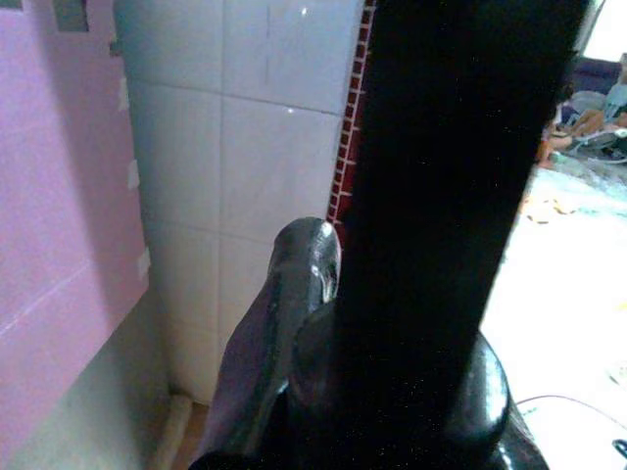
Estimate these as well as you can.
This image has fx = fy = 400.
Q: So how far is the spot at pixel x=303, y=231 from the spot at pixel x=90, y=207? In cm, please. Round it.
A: 41 cm.
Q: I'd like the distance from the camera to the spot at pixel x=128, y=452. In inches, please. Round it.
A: 27 in.
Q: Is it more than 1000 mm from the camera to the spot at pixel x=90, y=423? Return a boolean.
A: False
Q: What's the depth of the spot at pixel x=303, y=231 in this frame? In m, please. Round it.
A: 0.09 m.
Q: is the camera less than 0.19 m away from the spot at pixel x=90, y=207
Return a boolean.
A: False
